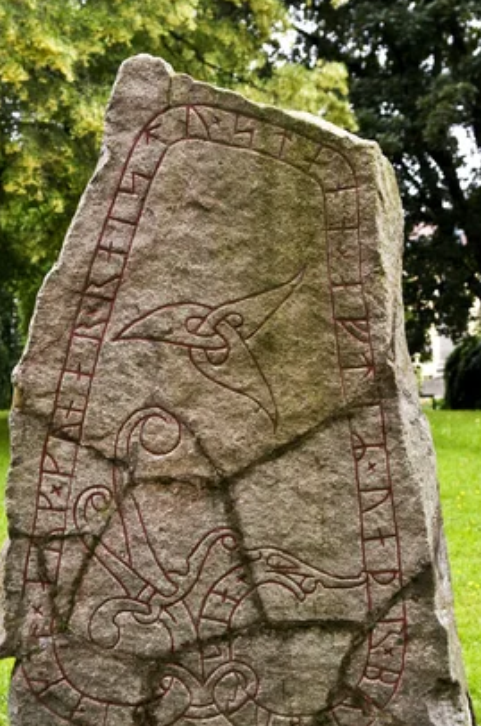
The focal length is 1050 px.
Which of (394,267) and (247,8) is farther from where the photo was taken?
(247,8)

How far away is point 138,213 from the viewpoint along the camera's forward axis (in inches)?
155

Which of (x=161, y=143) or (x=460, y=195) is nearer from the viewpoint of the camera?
(x=161, y=143)

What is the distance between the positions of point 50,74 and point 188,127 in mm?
9066

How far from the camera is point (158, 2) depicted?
12.7 meters

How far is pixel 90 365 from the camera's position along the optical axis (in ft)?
12.9

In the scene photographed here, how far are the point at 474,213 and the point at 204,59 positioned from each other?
25.1 ft

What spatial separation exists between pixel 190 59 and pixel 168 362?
1083cm

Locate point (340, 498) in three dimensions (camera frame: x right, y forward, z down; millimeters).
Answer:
(367, 3836, 495)

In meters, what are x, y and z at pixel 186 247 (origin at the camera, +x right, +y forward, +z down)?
(-0.20, 3.91, -0.43)

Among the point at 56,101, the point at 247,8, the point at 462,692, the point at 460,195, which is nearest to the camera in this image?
the point at 462,692

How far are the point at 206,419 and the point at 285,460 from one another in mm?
329

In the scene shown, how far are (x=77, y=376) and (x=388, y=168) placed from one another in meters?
1.47

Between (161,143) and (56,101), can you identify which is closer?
(161,143)

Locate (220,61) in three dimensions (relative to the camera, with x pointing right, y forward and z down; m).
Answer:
(-0.26, 14.17, -4.02)

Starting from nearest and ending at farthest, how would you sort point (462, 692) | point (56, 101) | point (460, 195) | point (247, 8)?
point (462, 692) → point (56, 101) → point (247, 8) → point (460, 195)

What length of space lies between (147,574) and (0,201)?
985 centimetres

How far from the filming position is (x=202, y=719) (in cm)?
387

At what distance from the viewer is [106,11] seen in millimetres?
12479

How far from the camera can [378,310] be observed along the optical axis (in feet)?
12.6

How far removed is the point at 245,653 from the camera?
3.87 metres

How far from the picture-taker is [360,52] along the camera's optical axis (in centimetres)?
2005

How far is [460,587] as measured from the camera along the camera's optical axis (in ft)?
22.8
